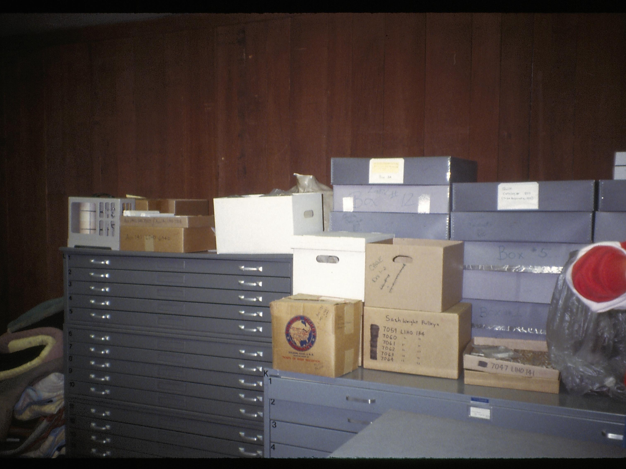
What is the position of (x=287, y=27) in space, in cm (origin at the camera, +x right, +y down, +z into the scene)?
(-15, -121, 279)

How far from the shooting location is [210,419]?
2.34 m

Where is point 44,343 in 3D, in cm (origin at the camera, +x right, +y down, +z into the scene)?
(-157, 64, 279)

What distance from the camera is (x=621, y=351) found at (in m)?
1.62

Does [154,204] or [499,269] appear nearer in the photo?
[499,269]

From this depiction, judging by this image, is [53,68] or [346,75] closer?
[346,75]

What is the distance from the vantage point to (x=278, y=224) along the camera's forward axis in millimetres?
2161

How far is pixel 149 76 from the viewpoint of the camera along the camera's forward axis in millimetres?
3156

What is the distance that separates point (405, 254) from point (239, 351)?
0.98 meters

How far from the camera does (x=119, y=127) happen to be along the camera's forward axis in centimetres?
328

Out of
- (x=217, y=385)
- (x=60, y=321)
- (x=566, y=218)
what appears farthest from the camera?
(x=60, y=321)

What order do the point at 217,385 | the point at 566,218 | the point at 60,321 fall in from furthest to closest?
the point at 60,321, the point at 217,385, the point at 566,218

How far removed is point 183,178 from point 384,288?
178 cm

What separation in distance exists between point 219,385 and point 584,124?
2.13 metres

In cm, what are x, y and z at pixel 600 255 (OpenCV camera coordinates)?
(68, 5, 113)

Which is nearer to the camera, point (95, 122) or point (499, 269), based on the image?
point (499, 269)

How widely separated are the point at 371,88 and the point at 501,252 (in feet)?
3.93

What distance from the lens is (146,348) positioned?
2.44 m

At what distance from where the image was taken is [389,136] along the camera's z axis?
103 inches

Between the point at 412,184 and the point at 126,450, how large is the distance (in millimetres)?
1981

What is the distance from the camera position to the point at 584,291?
3.82 feet

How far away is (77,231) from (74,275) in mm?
252

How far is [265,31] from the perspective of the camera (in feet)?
9.33
